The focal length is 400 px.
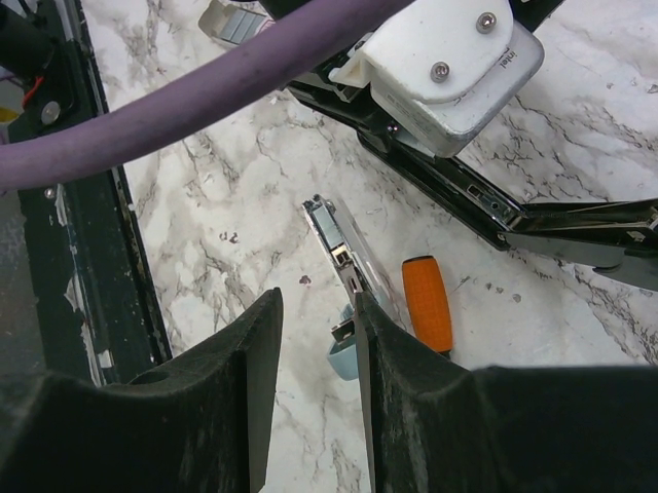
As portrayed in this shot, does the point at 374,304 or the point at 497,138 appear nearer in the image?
the point at 374,304

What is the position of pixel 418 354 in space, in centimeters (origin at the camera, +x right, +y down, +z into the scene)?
(1.9, 2.3, 8.7)

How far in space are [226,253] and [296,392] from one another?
134 mm

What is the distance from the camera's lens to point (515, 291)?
0.270 m

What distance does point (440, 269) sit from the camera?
0.290 m

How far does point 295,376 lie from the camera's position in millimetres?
310

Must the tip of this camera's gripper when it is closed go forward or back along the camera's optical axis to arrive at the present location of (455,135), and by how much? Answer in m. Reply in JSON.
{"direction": "back", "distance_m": 0.025}

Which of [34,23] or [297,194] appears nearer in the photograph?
[297,194]

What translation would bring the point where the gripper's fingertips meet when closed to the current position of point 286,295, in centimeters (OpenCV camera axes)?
(-3.1, 1.8, 17.8)

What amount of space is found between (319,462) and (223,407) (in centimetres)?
25.1

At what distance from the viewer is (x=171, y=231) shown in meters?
0.381

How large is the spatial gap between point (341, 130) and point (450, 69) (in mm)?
228

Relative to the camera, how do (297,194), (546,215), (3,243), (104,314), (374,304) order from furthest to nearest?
(3,243), (104,314), (297,194), (546,215), (374,304)

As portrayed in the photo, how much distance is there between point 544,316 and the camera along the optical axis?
0.261 metres

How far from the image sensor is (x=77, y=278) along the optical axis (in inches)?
16.03

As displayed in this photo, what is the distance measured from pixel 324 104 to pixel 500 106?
0.114 meters

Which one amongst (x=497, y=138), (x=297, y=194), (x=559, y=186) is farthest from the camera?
(x=297, y=194)

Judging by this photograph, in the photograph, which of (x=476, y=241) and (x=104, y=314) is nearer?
(x=476, y=241)

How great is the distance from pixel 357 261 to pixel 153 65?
337 mm

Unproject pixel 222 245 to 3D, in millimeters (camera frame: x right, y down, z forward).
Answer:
(-97, -3, 358)

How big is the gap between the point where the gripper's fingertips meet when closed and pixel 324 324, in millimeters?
166

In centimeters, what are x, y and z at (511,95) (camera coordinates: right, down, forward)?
(5.5, -4.8, 12.4)

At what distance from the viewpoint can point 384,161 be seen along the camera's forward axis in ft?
1.045

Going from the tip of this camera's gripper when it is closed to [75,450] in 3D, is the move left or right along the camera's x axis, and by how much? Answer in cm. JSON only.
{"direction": "left", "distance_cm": 1.9}

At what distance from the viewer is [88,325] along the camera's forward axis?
0.390 metres

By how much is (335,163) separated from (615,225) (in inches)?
8.60

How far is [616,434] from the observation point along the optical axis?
0.100 feet
